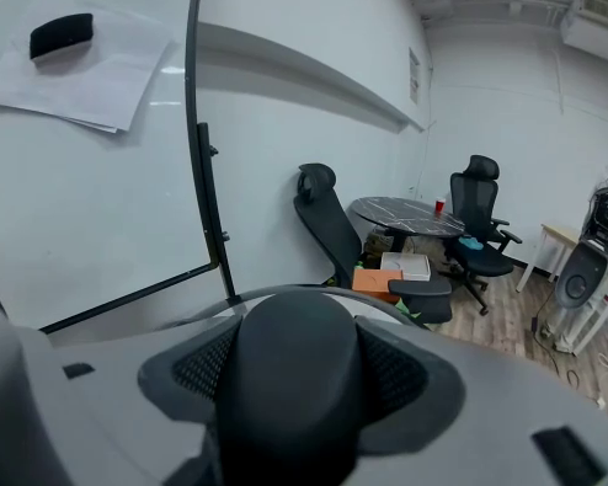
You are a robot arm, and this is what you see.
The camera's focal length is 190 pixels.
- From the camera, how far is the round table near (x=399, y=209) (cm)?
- 123.2 cm.
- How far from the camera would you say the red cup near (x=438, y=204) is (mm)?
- 1221 mm.
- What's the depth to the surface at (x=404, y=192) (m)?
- 2.170 m.
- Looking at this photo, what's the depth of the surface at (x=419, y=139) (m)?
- 1.953 m.
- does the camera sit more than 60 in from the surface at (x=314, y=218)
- No.
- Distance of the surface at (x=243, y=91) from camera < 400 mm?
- No.
